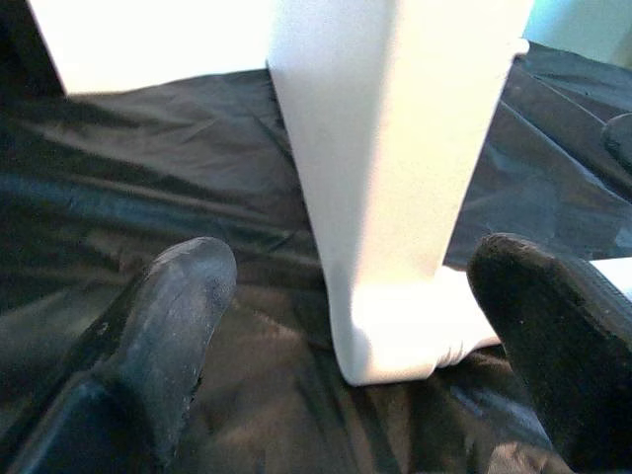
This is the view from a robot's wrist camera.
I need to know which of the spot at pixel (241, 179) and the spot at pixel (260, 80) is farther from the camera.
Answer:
The spot at pixel (260, 80).
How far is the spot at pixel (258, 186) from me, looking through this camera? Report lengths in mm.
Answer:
About 308 mm.
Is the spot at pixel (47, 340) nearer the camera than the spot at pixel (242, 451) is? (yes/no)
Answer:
No.
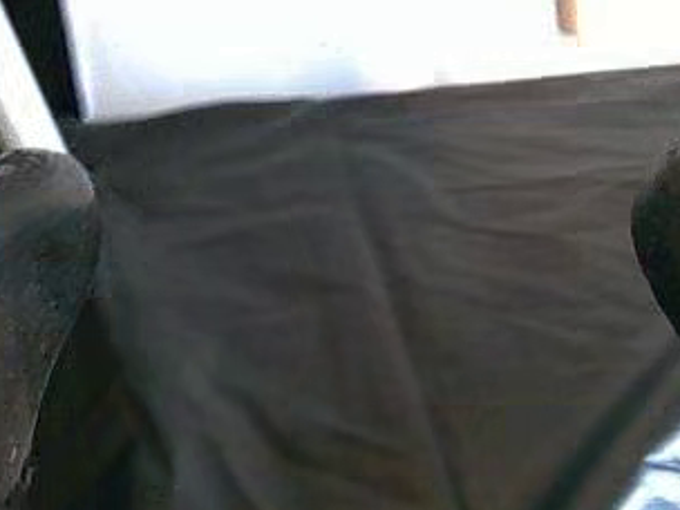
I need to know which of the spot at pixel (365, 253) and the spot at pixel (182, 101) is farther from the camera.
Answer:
The spot at pixel (182, 101).
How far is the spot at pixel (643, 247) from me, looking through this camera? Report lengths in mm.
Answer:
About 103 mm.
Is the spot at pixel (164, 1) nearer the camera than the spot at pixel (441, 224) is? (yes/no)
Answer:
No.
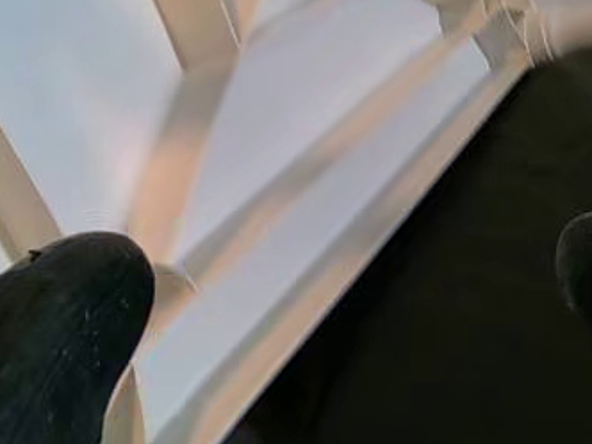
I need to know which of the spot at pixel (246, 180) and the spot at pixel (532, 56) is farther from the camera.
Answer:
The spot at pixel (532, 56).
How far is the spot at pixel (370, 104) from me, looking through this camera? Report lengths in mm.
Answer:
About 420 mm.
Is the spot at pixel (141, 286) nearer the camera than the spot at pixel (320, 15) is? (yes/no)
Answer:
Yes.
